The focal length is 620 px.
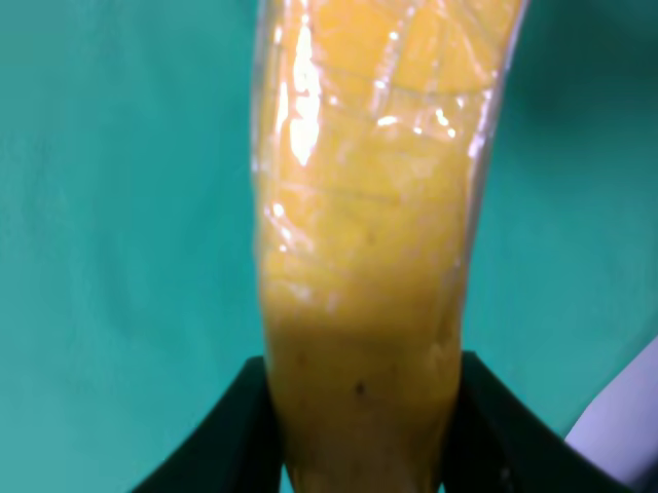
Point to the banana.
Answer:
[360,227]

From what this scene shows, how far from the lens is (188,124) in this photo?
11.32 inches

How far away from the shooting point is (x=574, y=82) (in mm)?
283

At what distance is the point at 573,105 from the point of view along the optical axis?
285 mm

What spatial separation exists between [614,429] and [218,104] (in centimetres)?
25.7

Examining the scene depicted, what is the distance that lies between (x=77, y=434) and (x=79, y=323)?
0.207 ft

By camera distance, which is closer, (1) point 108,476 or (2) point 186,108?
(2) point 186,108

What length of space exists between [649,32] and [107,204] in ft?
0.84

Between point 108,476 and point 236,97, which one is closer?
point 236,97

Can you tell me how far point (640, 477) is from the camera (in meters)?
0.33

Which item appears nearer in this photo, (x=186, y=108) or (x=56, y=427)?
(x=186, y=108)

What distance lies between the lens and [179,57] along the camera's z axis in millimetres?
281

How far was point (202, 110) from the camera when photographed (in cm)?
28.6

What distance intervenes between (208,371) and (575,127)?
212mm

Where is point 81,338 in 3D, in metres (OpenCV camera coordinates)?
(-0.124, 0.049, 0.319)

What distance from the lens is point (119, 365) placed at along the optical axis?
12.65 inches

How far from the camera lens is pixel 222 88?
0.931 ft

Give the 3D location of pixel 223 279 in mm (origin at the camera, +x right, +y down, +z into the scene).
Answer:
(-51, 18, 305)
